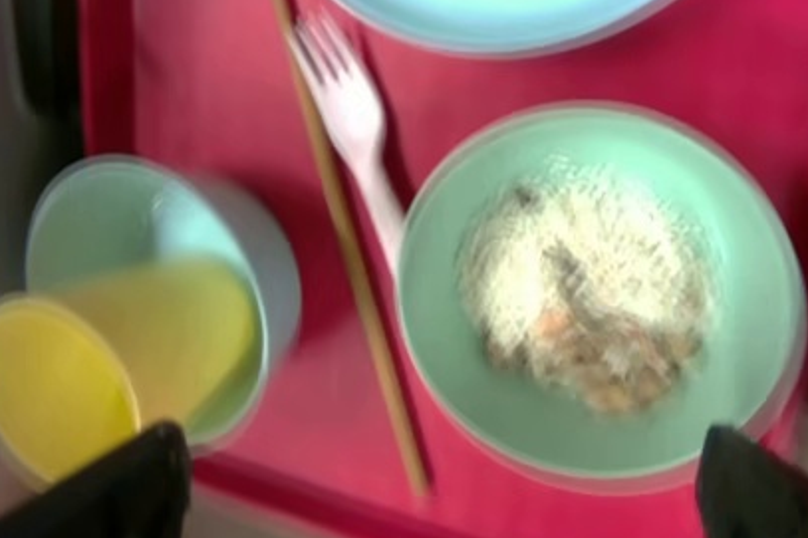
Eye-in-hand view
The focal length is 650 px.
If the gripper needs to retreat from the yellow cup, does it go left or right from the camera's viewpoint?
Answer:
right
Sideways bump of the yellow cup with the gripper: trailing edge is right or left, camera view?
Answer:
right
